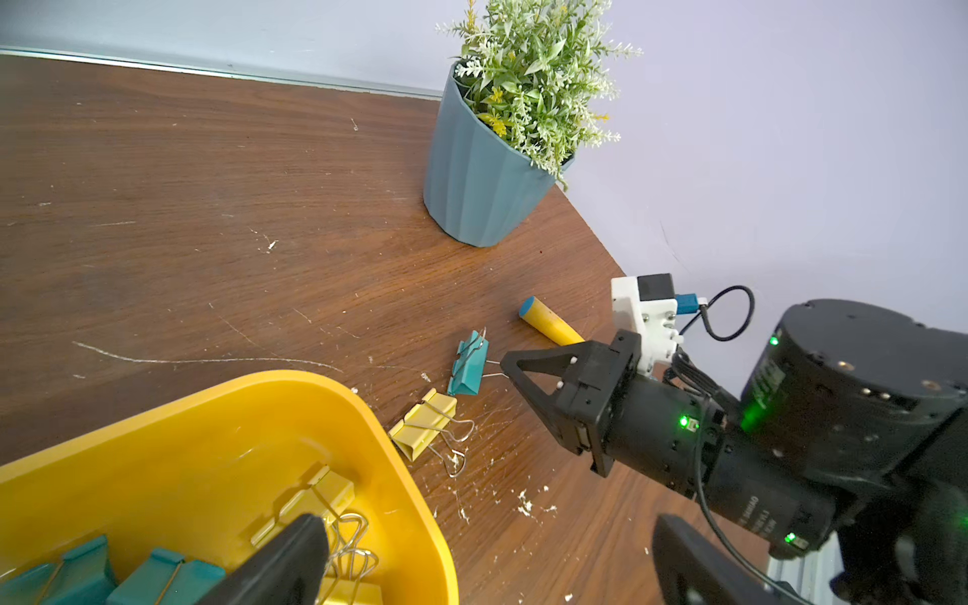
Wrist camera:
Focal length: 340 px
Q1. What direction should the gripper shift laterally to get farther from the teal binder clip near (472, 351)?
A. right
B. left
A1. A. right

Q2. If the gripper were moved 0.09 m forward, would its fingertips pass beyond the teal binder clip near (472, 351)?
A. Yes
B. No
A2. B. No

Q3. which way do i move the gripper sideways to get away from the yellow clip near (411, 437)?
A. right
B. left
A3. A. right

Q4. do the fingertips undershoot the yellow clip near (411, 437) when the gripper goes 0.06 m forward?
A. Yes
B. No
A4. A. Yes

